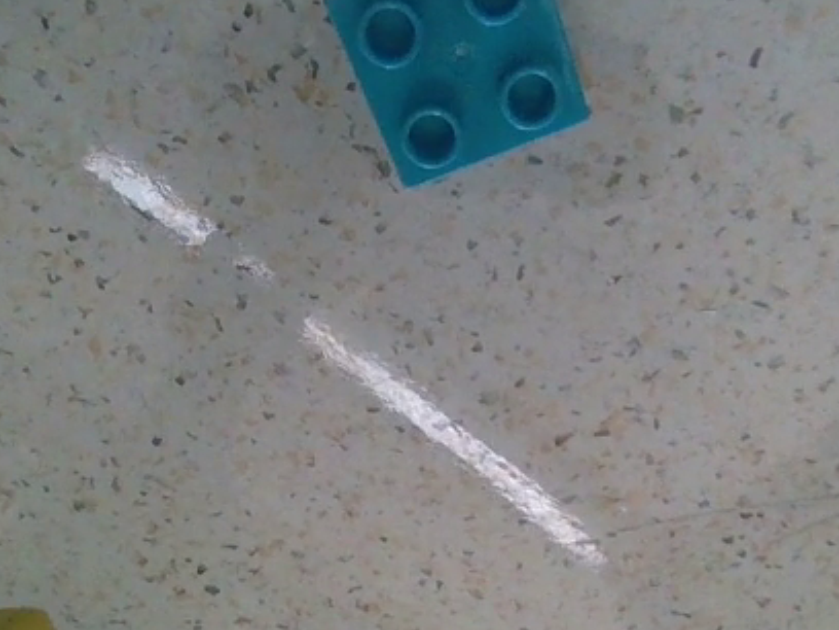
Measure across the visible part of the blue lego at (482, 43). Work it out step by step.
Physical size ~ 3.1 cm
Opposite edges: (366, 94), (557, 12)
Size in pixels = sqrt((557 - 366)**2 + (94 - 12)**2) = 208 px
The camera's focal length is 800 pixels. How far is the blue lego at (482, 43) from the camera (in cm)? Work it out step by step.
Depth = focal length * physical size / size in pixels = 800 * 3.1 / 208 = 11.9 cm
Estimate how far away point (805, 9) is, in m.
0.135
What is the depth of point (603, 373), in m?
0.171
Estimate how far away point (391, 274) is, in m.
0.159
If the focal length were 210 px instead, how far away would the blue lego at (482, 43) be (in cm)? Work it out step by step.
Depth = focal length * physical size / size in pixels = 210 * 3.1 / 208 = 3.1 cm
